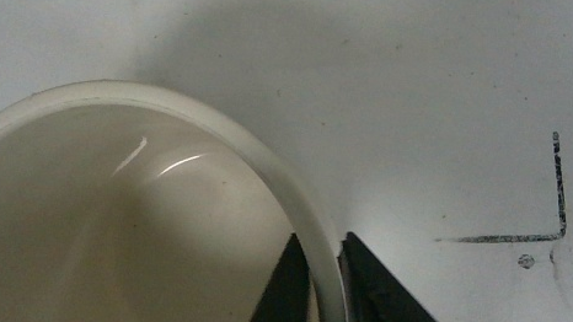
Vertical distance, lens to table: 18 cm
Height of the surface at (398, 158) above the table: 0 cm
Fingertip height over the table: 7 cm
